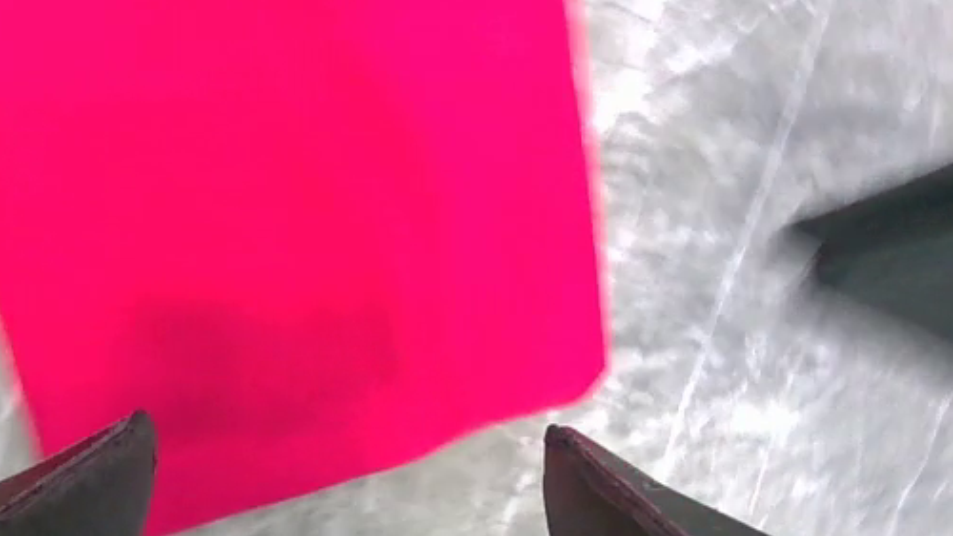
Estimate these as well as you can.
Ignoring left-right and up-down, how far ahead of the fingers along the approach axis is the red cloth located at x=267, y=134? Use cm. 13.6 centimetres
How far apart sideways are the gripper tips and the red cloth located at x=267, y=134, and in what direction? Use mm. 33 millimetres left
